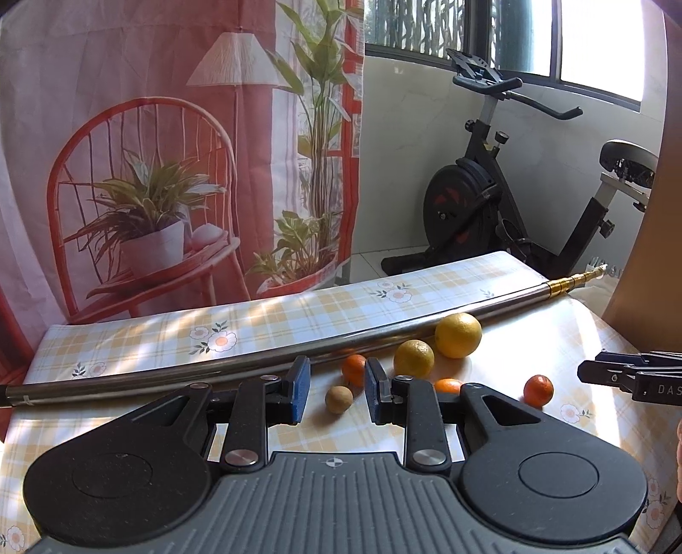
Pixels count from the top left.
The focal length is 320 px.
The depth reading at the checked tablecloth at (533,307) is 462 mm.
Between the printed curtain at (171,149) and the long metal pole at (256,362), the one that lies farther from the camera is the printed curtain.
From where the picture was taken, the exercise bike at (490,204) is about 1086 mm away.
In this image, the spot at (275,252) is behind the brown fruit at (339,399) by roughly 558 mm.
